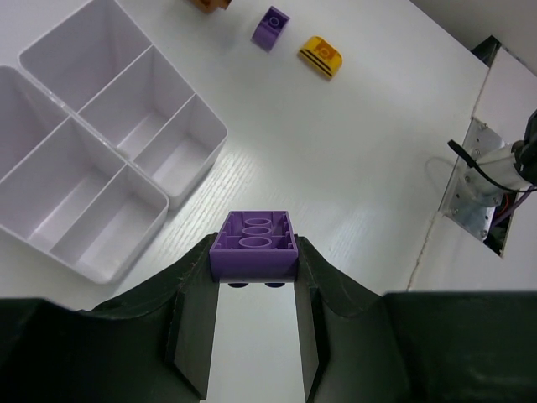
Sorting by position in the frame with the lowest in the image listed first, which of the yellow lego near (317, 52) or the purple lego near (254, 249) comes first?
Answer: The purple lego
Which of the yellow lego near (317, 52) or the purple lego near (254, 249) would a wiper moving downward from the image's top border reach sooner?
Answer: The yellow lego
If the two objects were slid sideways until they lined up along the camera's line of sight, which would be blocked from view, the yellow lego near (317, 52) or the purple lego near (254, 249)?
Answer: The yellow lego
